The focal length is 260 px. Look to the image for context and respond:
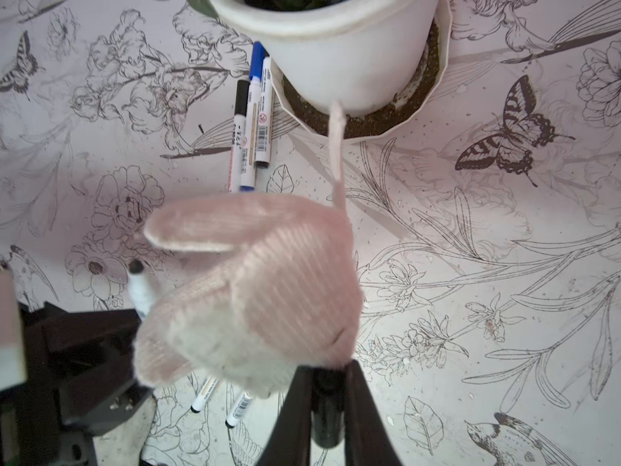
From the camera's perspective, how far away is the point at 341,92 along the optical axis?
0.650 feet

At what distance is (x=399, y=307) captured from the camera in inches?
9.32

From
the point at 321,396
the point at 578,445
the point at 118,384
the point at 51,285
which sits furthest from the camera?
the point at 51,285

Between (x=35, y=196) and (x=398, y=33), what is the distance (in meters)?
0.476

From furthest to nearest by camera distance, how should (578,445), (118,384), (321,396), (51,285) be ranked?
(51,285)
(578,445)
(118,384)
(321,396)

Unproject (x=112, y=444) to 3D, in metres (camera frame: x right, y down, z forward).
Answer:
(-0.227, 0.228, 0.323)

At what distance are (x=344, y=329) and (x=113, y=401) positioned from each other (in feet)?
0.474

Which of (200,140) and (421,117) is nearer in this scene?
(421,117)

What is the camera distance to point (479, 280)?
0.219m

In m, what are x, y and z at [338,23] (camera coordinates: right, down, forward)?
(0.013, -0.087, 0.113)

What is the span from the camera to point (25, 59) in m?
0.373

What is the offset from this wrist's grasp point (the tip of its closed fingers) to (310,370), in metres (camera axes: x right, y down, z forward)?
(-0.005, -0.006, -0.008)

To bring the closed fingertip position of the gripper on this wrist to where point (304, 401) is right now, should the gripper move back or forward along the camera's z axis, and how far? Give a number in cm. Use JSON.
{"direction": "back", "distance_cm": 2.1}

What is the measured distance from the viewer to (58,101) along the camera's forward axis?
358 millimetres

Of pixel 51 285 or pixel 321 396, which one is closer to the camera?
pixel 321 396

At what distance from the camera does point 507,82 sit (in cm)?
21.5

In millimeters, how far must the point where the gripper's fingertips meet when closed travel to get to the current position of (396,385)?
185

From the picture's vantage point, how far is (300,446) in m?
0.062

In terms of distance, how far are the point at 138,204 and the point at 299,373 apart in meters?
0.318

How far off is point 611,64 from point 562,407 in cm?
26.4

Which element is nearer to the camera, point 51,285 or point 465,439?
point 465,439

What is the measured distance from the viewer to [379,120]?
9.46 inches

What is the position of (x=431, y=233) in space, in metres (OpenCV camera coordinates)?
(0.109, 0.000, 0.230)

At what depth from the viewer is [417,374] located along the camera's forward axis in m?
0.236

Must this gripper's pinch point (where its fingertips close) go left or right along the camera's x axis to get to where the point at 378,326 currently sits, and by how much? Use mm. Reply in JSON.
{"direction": "right", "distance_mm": 59}

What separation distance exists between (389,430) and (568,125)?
0.970 feet

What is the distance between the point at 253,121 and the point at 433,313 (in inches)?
9.57
